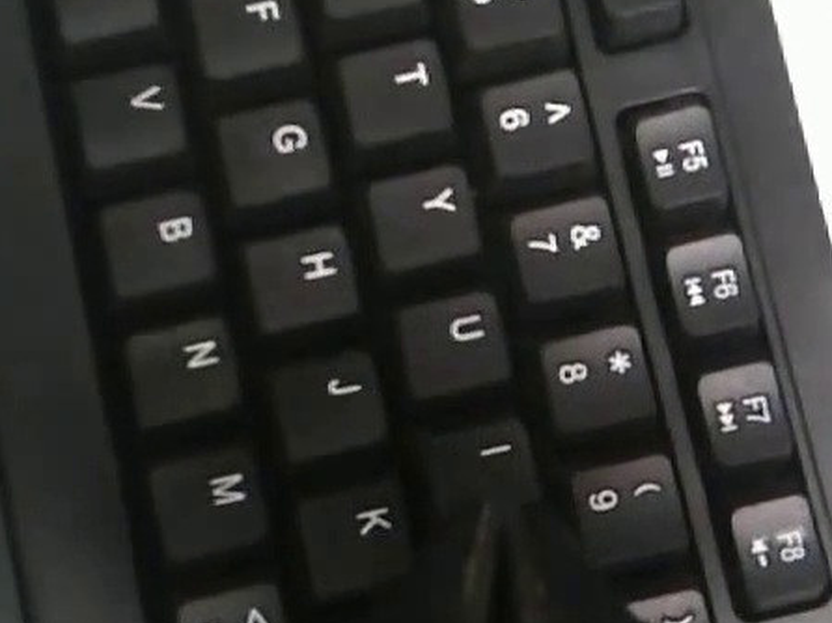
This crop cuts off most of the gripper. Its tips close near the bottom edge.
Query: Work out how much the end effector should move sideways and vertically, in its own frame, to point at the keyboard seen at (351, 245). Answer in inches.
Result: Left by 0.8 inches / up by 1.7 inches.
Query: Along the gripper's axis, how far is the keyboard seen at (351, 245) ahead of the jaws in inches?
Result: 1.2 inches.
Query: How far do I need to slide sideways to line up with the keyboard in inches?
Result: Left by 0.8 inches.
